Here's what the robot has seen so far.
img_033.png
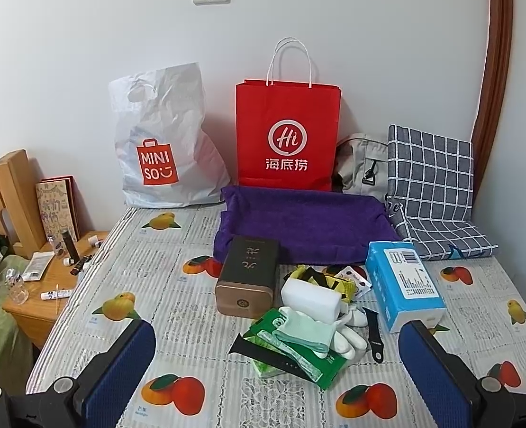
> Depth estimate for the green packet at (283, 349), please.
approx. 33.4 centimeters
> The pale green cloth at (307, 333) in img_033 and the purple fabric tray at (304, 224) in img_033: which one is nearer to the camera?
the pale green cloth
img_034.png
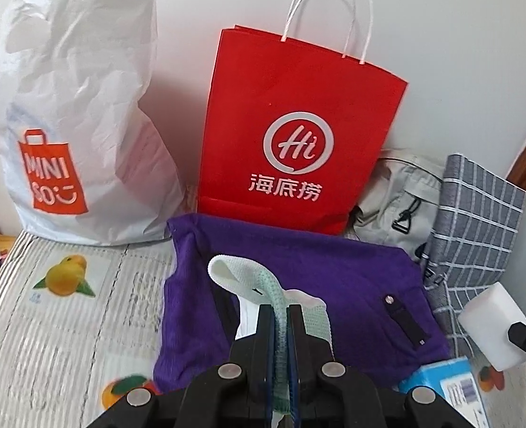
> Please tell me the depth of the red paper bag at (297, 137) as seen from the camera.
approx. 34.0 centimeters
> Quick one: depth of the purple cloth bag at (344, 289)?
approx. 38.5 centimeters
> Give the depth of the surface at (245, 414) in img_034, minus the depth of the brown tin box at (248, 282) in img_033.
-33.4 centimeters
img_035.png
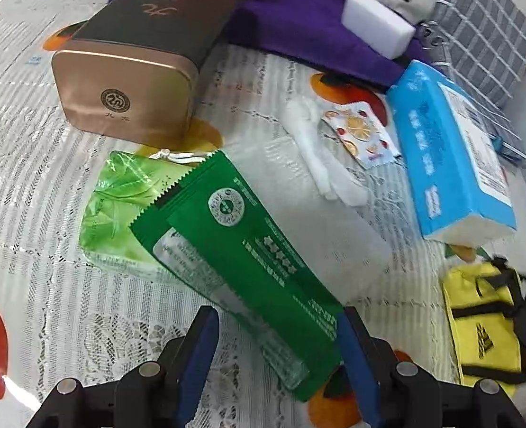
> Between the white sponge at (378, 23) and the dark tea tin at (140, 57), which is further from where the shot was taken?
the white sponge
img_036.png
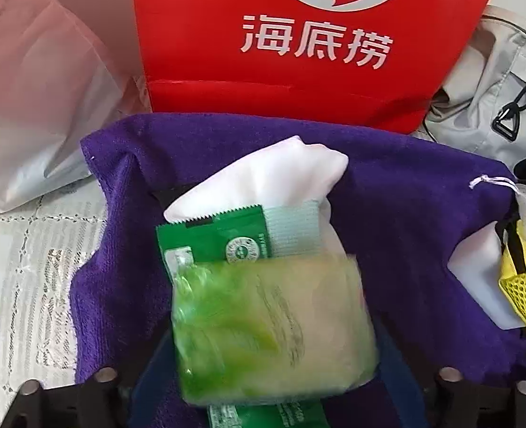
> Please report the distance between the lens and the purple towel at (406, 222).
approx. 19.9 centimeters
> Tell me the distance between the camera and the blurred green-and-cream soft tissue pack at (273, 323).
approx. 9.5 centimeters
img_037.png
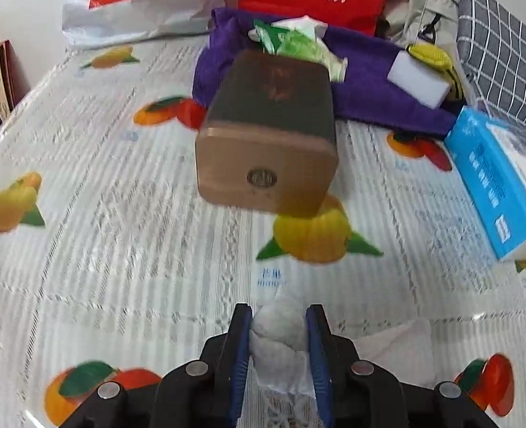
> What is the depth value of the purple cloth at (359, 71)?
approx. 35.2 centimeters
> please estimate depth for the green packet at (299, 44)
approx. 26.4 centimeters
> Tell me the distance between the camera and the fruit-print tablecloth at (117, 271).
approx. 16.1 centimeters
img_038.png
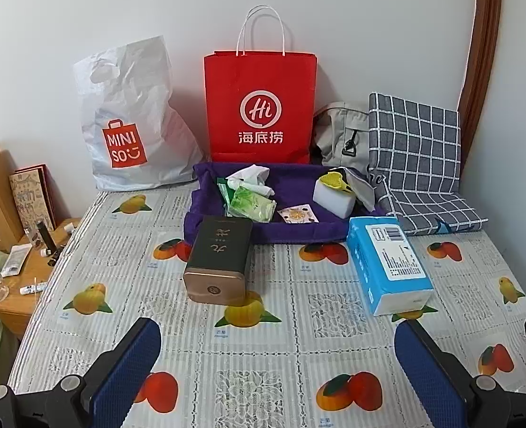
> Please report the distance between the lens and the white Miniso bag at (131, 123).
approx. 49.3 centimeters
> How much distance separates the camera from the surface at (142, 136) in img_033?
approx. 54.8 centimeters
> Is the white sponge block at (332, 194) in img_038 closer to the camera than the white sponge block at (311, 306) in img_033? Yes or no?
no
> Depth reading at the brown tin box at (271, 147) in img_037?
approx. 15.5 centimeters
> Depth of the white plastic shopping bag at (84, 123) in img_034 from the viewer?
approx. 21.8 centimeters
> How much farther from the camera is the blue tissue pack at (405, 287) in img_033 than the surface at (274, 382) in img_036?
30.5 centimeters
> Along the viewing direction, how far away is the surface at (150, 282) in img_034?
approx. 33.1 centimeters
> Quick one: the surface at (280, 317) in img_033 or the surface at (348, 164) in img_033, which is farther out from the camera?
the surface at (348, 164) in img_033
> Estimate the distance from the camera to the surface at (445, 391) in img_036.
approx. 5.8 centimeters
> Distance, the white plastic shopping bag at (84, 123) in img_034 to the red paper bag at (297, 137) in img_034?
approx. 23.6 centimeters
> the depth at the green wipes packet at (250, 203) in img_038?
approx. 50.5 centimeters
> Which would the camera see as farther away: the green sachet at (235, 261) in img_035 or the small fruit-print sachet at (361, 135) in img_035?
the small fruit-print sachet
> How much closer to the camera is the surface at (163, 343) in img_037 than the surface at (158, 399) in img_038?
13.5 centimeters
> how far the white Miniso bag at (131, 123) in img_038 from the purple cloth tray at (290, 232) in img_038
approx. 35.8 centimeters
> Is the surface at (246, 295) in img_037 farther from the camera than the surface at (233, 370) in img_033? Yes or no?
no
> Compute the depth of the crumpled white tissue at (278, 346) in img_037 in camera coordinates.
approx. 11.3 centimeters
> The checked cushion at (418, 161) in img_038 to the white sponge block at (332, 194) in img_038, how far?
approx. 24.8 centimeters
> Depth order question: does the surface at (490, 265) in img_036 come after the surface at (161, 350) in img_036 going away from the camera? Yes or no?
yes
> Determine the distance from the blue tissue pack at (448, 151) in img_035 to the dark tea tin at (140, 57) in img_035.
approx. 20.3 centimeters
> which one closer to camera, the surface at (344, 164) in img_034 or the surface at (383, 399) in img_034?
the surface at (383, 399) in img_034
